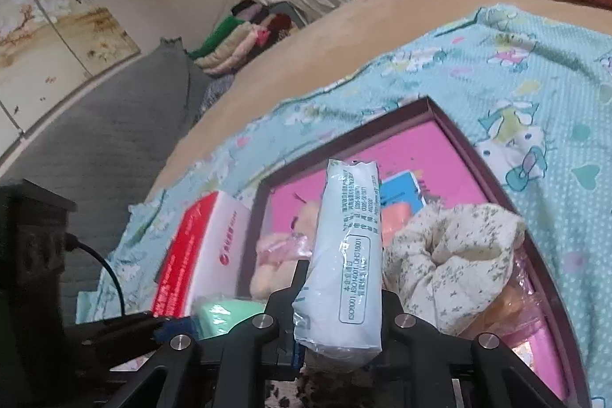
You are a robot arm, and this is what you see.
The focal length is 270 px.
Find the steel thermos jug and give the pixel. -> not in this picture
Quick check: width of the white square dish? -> not found
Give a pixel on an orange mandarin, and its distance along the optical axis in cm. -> not in the image
